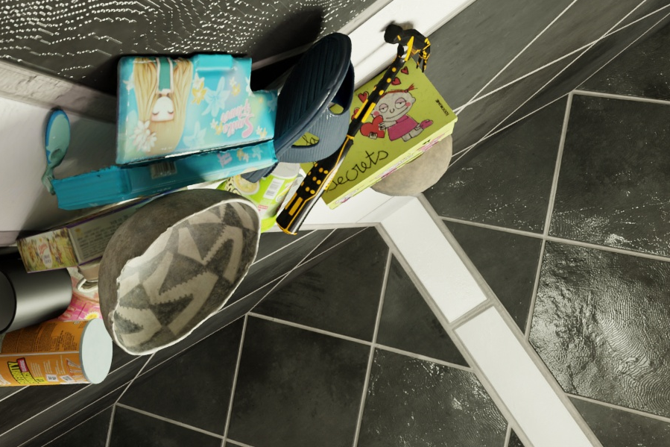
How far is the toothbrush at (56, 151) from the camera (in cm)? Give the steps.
Edges: (59, 109), (52, 194)
Physical size across the view ≈ 7.5 cm
Size in the image = √((59 - 52)² + (194 - 109)²) = 85 px
Focal length ≈ 680 px
Distance from the camera = focal length × physical size / size in the image = 680 × 7.5 / 85 = 60.0 cm
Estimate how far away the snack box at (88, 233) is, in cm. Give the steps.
Edges: (16, 245), (159, 196)
Physical size across the view ≈ 16.2 cm
Size in the image = √((159 - 16)² + (245 - 196)²) = 151 px
Distance from the camera = focal length × physical size / size in the image = 680 × 16.2 / 151 = 73.0 cm
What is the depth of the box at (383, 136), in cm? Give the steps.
Edges: (322, 200), (452, 111)
Physical size across the view ≈ 23.0 cm
Size in the image = √((452 - 322)² + (200 - 111)²) = 158 px
Distance from the camera = focal length × physical size / size in the image = 680 × 23.0 / 158 = 99.0 cm
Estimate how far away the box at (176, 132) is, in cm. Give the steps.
Edges: (46, 146), (277, 95)
Physical size across the view ≈ 22.5 cm
Size in the image = √((277 - 46)² + (146 - 95)²) = 237 px
Distance from the camera = focal length × physical size / size in the image = 680 × 22.5 / 237 = 64.6 cm
